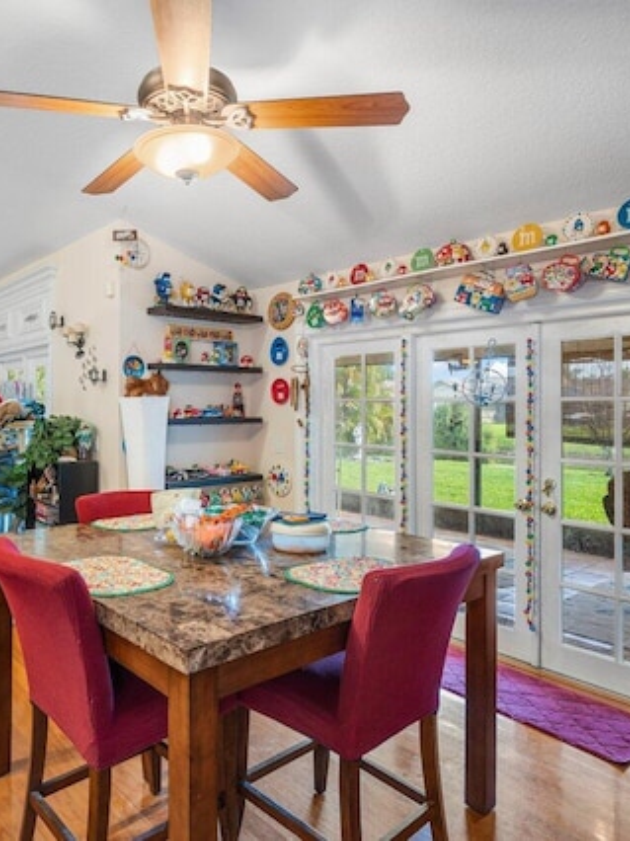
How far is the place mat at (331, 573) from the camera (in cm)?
171.4
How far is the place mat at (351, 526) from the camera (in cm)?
234.2
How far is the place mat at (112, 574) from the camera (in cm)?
167.1
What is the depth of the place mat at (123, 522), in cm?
239.5
